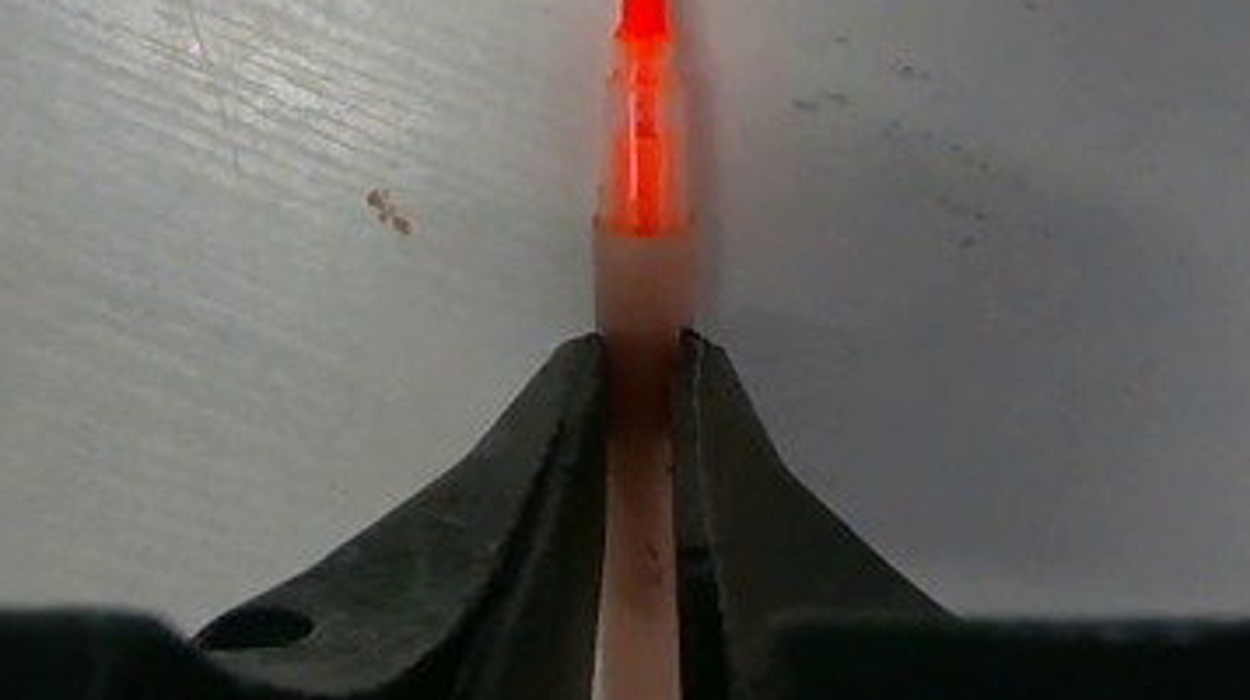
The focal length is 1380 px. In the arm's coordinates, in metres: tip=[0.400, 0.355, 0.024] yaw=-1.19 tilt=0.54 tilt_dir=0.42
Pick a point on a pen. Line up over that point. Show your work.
Pen: at (642, 229)
Spot straight below the gripper: (644, 345)
Error right in the image ~ 0.001 m
Error up in the image ~ 0.016 m
Image right, in the arm's axes = (cos(yaw), sin(yaw)) = (cos(-1.19), sin(-1.19)) = (0.372, -0.928)
Image up, in the arm's axes = (-sin(yaw), cos(yaw)) = (0.928, 0.372)
Move = error right * image right + error up * image up = 0.001 * (0.372, -0.928) + 0.016 * (0.928, 0.372) = (0.015, 0.005) m
Target = tip + move = (0.400, 0.355) + (0.015, 0.005) = (0.415, 0.360) m
Distance to move = sqrt(0.015**2 + 0.005**2) = 0.016 m
Already lined up (within 0.02 m)? 0.016 < 0.02, so yes
